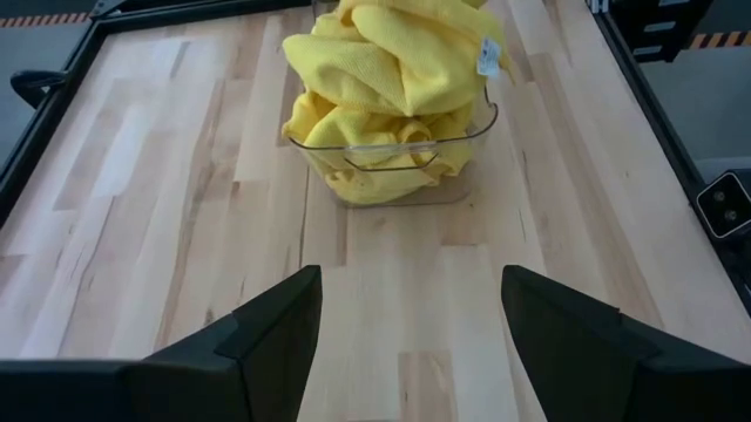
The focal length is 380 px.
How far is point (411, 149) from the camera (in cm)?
30.3
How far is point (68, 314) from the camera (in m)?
0.36
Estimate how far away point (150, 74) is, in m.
0.54
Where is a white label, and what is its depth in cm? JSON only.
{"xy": [489, 54], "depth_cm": 28.0}
